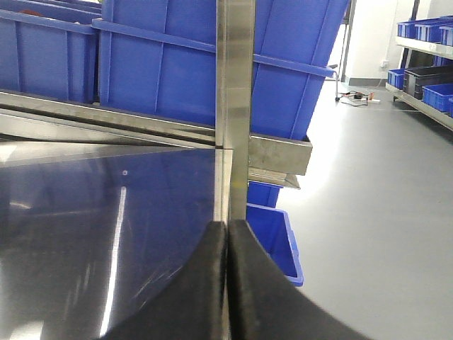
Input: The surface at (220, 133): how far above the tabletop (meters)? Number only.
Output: 0.029
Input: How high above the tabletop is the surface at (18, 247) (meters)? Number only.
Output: 0.000
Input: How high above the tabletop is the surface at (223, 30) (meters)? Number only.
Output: 0.212
